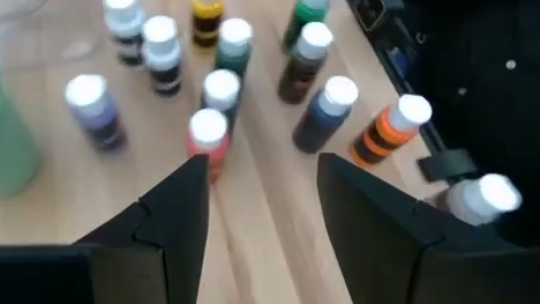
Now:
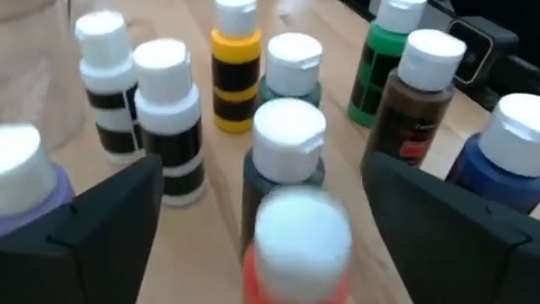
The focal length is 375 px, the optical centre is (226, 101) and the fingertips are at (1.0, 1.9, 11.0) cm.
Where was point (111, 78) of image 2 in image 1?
[126, 30]
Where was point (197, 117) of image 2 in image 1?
[179, 60]
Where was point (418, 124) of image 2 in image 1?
[304, 74]
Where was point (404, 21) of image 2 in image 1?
[318, 2]
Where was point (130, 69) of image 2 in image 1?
[138, 26]
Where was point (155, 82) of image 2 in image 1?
[154, 45]
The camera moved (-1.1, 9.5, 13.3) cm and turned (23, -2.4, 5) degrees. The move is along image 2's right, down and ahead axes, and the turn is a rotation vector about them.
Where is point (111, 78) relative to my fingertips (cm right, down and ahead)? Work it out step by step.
In image 1: (126, 30)
Lens distortion: small
Without the rotation = (126, 30) rotated by (-23, 2.4, -5) degrees = (143, 191)
Parallax in y = 191 - 78 = 113 px
Pixels from centre = 191 - 101 = 90 px
Depth = (focal length * move down - pixels from centre * move ahead) / parallax = (375 * 9.5 - 90 * 13.3) / 113 = (3562.5 - 1197) / 113 = 2365.5 / 113 = 20.9 cm
Right of the camera = (x - centre x) * depth / focal length = (111 - 226) * 20.9 / 375 = -6.4 cm
Down from the camera = (y - centre y) * depth / focal length = (78 - 101) * 20.9 / 375 = -1.3 cm
Offset = (right, down, depth) - fingertips = (-6.4, -1.3, 20.9) - (1.0, 1.9, 11.0) = (-7.4, -3.2, 9.9) cm
Between the fingers? no
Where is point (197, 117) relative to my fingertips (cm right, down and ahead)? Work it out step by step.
In image 1: (179, 60)
Lens distortion: small
Without the rotation = (179, 60) rotated by (-23, 2.4, -5) degrees = (197, 217)
Parallax in y = 217 - 117 = 100 px
Pixels from centre = 217 - 101 = 116 px
Depth = (focal length * move down - pixels from centre * move ahead) / parallax = (375 * 9.5 - 116 * 13.3) / 100 = (3562.5 - 1542.8) / 100 = 2019.7 / 100 = 20.2 cm
Right of the camera = (x - centre x) * depth / focal length = (197 - 226) * 20.2 / 375 = -1.6 cm
Down from the camera = (y - centre y) * depth / focal length = (117 - 101) * 20.2 / 375 = 0.9 cm
Offset = (right, down, depth) - fingertips = (-1.6, 0.9, 20.2) - (1.0, 1.9, 11.0) = (-2.6, -1.0, 9.2) cm
Between the fingers? no
